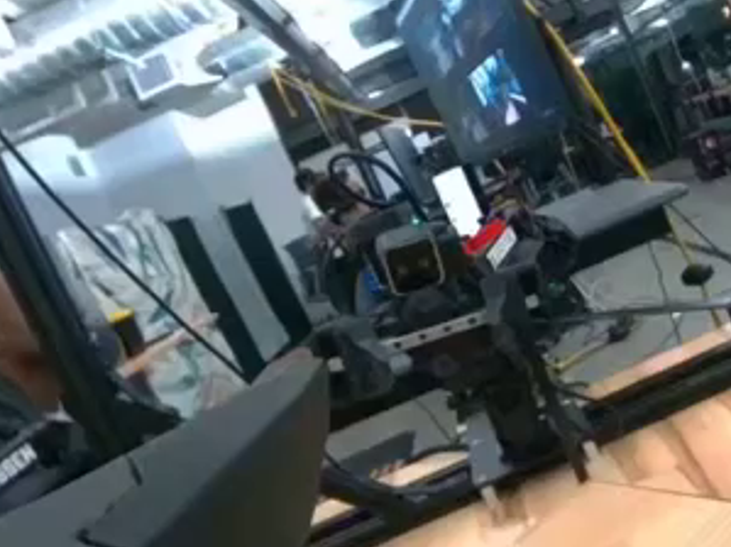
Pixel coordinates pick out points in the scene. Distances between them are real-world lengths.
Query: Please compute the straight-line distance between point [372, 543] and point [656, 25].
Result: 513.4 cm
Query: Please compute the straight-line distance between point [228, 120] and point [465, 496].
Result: 485.5 cm
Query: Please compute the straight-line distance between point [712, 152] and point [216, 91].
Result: 335.2 cm
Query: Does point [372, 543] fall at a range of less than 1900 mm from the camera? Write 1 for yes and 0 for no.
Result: 1
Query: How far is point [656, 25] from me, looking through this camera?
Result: 511.8 cm
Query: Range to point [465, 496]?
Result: 78.6 cm
